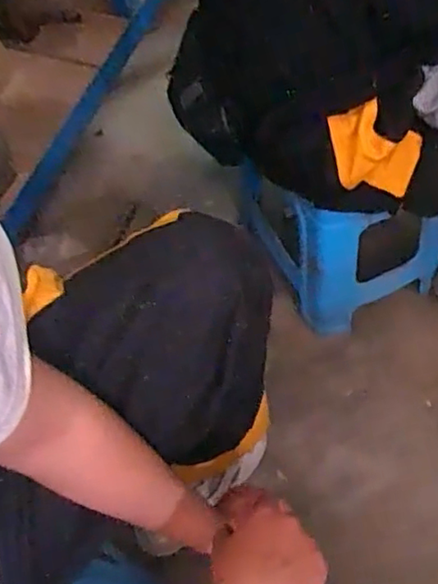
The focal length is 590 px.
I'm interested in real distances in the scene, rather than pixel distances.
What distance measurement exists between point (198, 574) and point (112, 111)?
3.354 feet

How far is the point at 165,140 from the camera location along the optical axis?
56.44 inches

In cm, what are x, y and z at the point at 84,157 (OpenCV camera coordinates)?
(-29.8, -29.5, 148.2)

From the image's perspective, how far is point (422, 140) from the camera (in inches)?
27.11

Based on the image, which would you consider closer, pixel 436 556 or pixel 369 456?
pixel 436 556

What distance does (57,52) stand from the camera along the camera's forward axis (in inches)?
54.88

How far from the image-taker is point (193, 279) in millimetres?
556

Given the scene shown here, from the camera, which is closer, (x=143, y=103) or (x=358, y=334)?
(x=358, y=334)

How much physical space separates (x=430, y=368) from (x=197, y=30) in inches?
25.31

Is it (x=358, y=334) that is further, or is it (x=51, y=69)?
(x=51, y=69)

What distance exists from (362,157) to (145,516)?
459 millimetres

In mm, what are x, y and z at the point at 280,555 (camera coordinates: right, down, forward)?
(43, 191, 402)

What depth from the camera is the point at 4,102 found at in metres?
1.308

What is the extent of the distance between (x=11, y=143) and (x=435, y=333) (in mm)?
925

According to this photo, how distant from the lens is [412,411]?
3.249ft

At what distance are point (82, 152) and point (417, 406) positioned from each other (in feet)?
3.136

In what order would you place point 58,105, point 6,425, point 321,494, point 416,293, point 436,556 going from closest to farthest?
point 6,425
point 436,556
point 321,494
point 416,293
point 58,105

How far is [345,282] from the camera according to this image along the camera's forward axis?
100.7 cm

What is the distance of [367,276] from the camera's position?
3.276ft

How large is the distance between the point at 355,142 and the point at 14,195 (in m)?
0.650

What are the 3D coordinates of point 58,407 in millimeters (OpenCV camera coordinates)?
(-114, 85, 437)

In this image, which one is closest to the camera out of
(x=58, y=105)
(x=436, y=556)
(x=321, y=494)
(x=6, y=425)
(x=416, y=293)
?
(x=6, y=425)

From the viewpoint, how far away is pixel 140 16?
1.365 metres
